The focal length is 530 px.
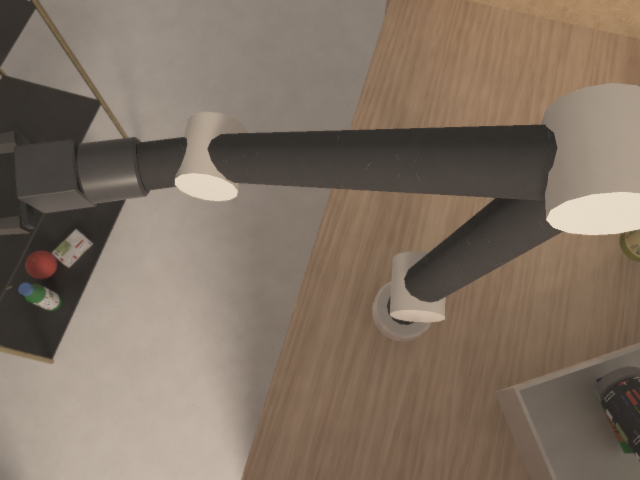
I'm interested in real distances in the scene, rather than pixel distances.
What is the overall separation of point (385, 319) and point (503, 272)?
0.201 m

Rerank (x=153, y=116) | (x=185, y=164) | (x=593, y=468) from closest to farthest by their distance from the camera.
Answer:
(x=185, y=164) < (x=593, y=468) < (x=153, y=116)

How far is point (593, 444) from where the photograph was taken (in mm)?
697

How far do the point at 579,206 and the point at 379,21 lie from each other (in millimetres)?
1649

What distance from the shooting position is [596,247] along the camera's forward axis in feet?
2.603

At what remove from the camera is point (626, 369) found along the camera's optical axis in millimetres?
637

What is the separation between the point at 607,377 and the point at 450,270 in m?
0.307

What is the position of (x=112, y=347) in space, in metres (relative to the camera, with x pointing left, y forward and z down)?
(0.557, 1.416, 0.289)

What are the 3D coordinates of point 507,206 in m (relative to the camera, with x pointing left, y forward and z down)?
(-0.136, 0.383, -0.024)

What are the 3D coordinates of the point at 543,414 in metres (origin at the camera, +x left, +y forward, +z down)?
(-0.301, 0.710, 0.235)

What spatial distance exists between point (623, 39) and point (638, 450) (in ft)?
2.288

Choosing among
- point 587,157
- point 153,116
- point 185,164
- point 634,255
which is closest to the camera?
point 587,157

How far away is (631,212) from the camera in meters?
0.303

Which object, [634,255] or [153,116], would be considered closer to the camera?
[634,255]

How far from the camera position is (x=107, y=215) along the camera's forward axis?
1537 millimetres

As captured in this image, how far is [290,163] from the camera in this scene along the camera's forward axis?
1.473 ft

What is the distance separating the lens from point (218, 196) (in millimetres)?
554

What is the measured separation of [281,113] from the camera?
1.662 meters

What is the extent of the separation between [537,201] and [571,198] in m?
0.054

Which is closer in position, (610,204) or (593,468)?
(610,204)

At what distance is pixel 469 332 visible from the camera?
750mm

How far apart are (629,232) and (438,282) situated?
41.9cm
